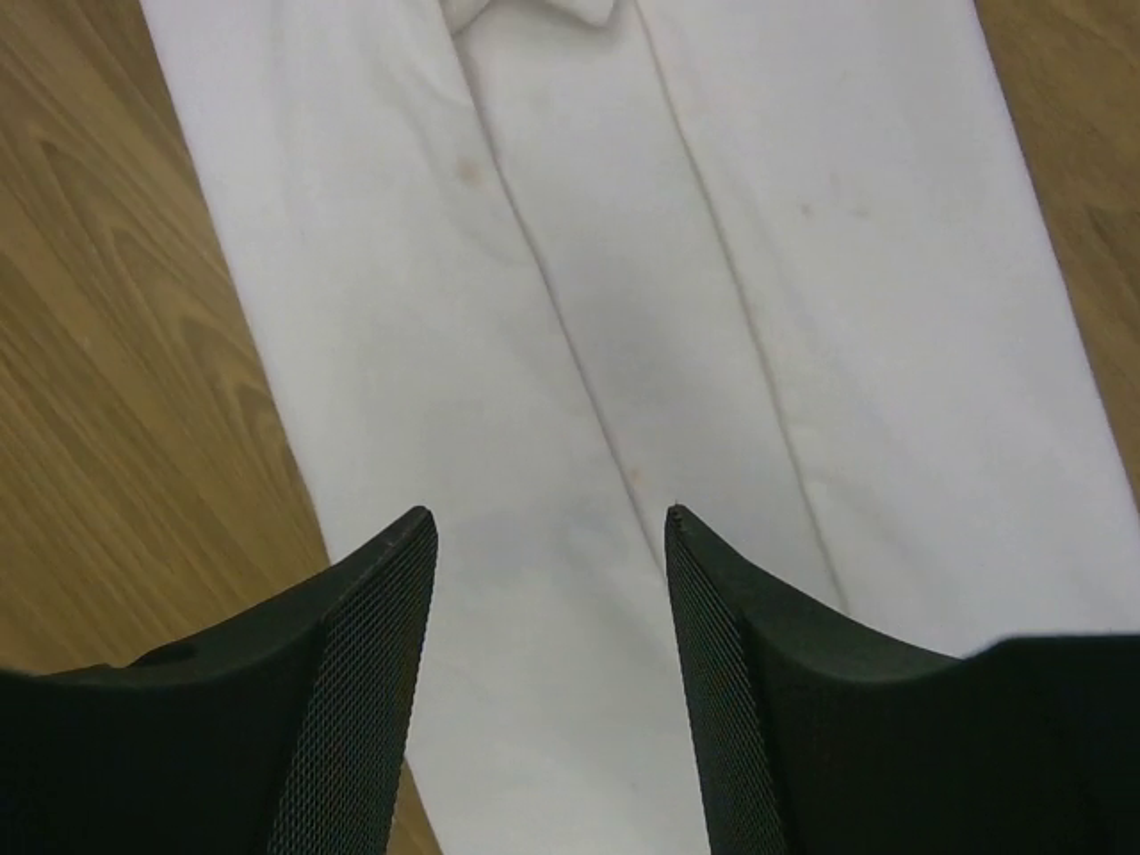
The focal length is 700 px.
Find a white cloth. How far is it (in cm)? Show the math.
Location: (741, 280)
Edge pixels: (300, 466), (1039, 223)
Size in the image = √((1039 − 300)² + (466 − 223)²) = 778 px
True size ≈ 27.2 cm
Distance from the camera = focal length × true size / size in the image = 700 × 27.2 / 778 = 24.5 cm
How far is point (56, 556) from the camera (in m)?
0.29
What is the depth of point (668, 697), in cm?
25.7
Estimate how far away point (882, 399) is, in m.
0.23
